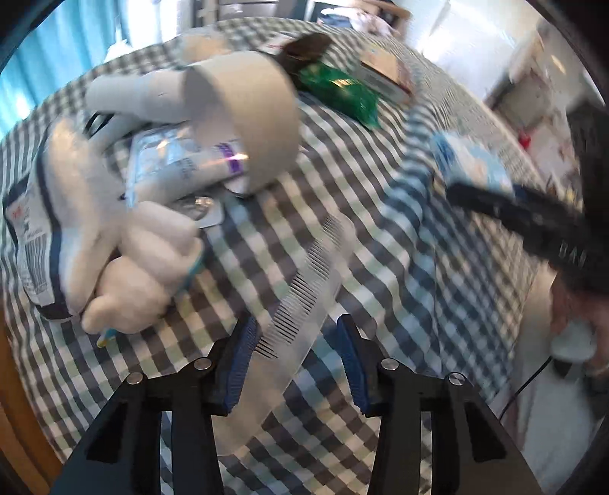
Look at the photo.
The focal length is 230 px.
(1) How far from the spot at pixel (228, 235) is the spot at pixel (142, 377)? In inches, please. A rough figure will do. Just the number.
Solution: 4
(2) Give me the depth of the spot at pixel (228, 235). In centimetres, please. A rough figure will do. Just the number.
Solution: 14
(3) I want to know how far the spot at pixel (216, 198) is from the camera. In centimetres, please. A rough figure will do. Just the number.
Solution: 14
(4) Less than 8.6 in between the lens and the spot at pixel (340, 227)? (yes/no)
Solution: yes
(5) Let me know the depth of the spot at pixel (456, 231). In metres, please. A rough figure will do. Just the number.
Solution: 0.18
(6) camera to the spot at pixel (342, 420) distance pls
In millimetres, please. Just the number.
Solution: 116
